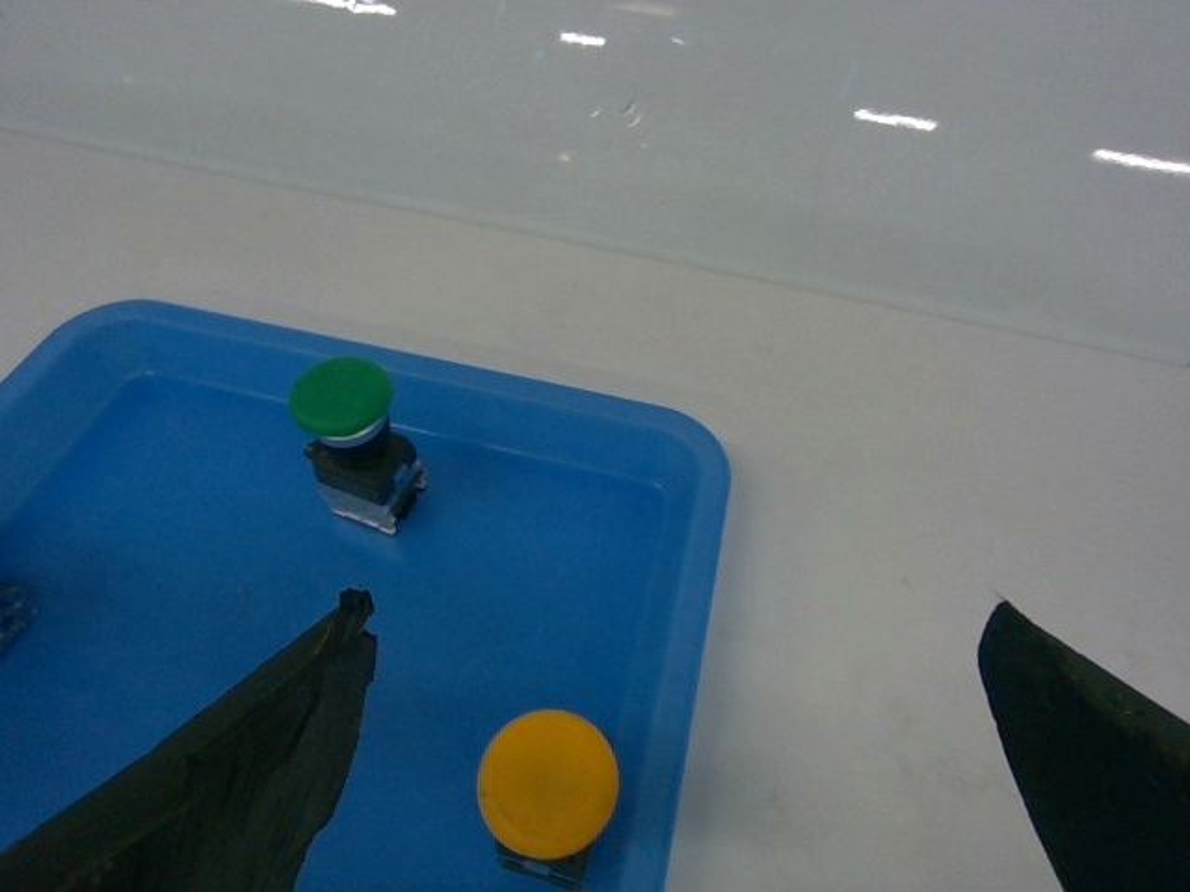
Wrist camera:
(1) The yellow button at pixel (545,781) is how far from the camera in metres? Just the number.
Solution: 0.20
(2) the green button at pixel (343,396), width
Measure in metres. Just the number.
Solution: 0.04
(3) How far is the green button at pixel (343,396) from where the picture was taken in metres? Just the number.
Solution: 0.28
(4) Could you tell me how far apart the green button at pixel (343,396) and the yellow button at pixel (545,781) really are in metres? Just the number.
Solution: 0.16
